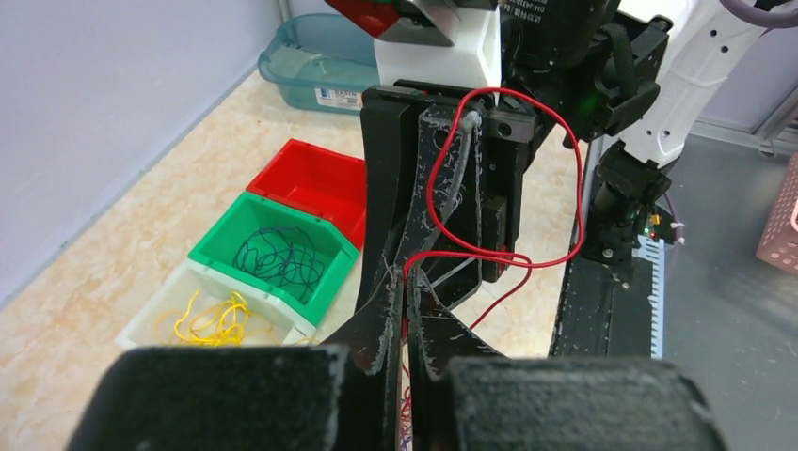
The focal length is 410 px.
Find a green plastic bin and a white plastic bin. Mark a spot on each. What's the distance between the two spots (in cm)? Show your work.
Green plastic bin: at (303, 235), depth ~ 57.7 cm
White plastic bin: at (192, 276), depth ~ 50.8 cm
Difference across the image ~ 13.3 cm
Depth difference = 57.7 - 50.8 = 6.9 cm
Straight-line distance = sqrt(difference across the image**2 + depth difference**2) = sqrt(13.3**2 + 6.9**2) = 15.0 cm
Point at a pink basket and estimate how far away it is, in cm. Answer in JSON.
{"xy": [776, 251], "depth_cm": 57.0}
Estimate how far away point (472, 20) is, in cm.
15.2
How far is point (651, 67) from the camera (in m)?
0.27
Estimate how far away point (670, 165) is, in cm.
52.0
